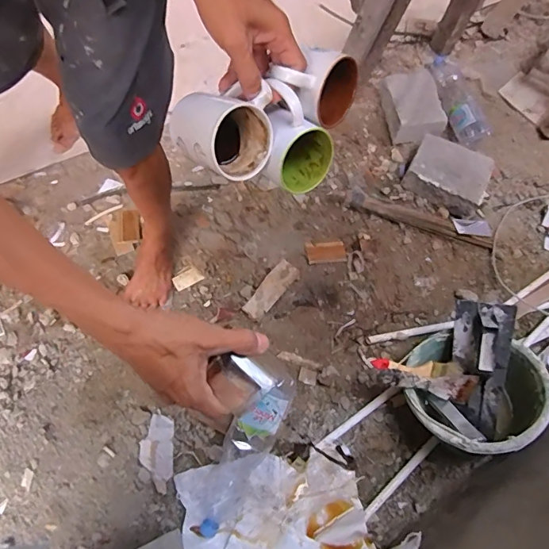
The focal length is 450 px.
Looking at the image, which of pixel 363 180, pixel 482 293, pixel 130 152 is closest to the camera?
pixel 130 152

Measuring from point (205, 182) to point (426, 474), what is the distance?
0.893 m

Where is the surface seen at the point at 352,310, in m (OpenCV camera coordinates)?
(0.189, 0.087, 1.093)

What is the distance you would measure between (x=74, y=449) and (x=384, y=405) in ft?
2.185

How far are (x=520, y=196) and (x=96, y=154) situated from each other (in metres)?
1.106

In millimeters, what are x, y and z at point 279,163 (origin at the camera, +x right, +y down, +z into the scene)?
(6, -126, 513)

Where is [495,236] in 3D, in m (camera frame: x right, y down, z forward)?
(0.577, -0.098, 1.180)

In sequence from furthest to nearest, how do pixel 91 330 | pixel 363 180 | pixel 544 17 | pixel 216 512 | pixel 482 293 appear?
pixel 544 17, pixel 363 180, pixel 482 293, pixel 216 512, pixel 91 330

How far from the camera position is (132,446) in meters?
0.934

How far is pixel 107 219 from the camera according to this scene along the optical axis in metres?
1.178

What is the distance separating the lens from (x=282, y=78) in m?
0.500

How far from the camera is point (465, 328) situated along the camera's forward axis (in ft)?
2.959

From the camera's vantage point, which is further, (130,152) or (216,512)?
(216,512)

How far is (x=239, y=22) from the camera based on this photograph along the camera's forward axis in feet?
1.444

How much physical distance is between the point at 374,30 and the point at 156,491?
1.201 meters

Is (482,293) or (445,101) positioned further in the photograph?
(445,101)

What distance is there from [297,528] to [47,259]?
29.28 inches

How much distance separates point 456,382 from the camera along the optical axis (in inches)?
34.16

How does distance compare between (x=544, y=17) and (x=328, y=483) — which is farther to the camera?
(x=544, y=17)

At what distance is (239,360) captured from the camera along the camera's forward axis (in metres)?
0.442

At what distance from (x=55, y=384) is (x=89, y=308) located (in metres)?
0.760

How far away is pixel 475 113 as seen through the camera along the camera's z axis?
49.67 inches

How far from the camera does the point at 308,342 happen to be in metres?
1.061
